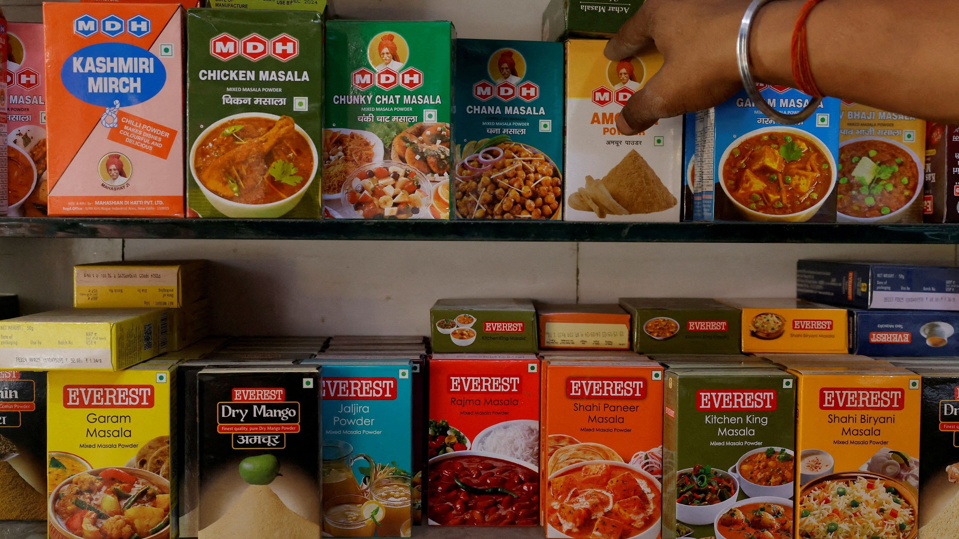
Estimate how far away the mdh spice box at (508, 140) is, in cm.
58.6
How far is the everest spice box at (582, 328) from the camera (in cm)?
62.4
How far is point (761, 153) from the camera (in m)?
0.55
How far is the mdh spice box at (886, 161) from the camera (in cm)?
59.8
